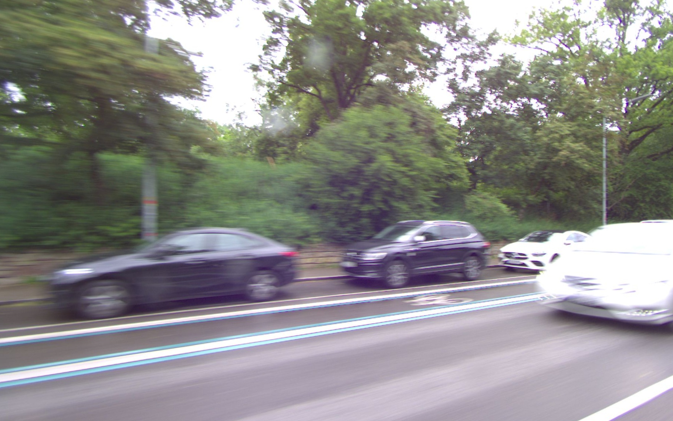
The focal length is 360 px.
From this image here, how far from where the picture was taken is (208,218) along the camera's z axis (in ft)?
37.0

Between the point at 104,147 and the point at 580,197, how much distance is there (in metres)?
25.9

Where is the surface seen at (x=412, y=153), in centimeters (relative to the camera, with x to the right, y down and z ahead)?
(265, -189, 1263)

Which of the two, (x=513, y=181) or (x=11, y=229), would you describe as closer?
(x=11, y=229)

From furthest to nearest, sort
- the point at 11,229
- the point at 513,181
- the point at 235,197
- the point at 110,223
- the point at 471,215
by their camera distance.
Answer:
1. the point at 513,181
2. the point at 471,215
3. the point at 235,197
4. the point at 110,223
5. the point at 11,229

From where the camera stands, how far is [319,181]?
12.6 meters

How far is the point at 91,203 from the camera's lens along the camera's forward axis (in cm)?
1068

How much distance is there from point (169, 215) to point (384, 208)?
7.00 m

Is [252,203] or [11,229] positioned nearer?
[11,229]

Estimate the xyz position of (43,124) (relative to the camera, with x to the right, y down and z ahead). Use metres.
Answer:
(-8.00, -2.25, 10.15)

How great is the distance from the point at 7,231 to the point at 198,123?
501 centimetres

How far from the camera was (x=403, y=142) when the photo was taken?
12926 mm

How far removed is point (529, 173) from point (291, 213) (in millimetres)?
14377

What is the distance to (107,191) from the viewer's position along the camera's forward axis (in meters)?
12.3

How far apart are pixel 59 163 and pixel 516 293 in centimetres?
1076

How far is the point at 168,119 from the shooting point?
33.2 ft

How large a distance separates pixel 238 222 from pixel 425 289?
6157 mm

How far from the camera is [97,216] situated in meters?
9.30

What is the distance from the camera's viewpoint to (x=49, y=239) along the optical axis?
8710 mm

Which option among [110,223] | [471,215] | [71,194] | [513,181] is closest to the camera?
[110,223]

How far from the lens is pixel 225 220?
1102 cm

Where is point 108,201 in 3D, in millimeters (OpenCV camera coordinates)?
(-7028, -248, 11370)

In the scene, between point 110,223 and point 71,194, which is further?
point 71,194
